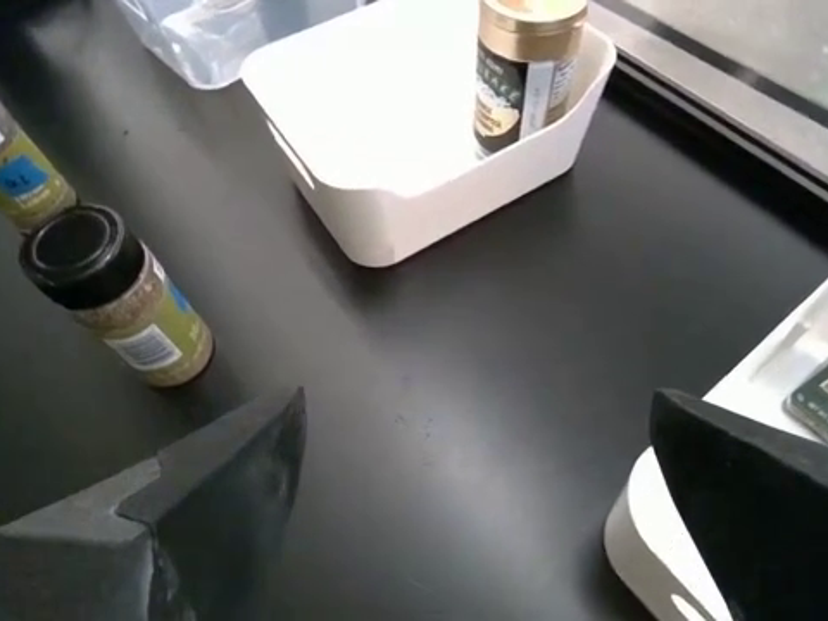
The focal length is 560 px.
From end to end, how long is the dark-topped jar seen at (90,266), in cm?
11.0 cm.
Jaw opening for the dark-topped jar seen at (90,266), in cm?
4.1 cm.
Which is closer: the dark-topped jar seen at (90,266), the yellow-topped spice jar seen at (528,45)?
The dark-topped jar.
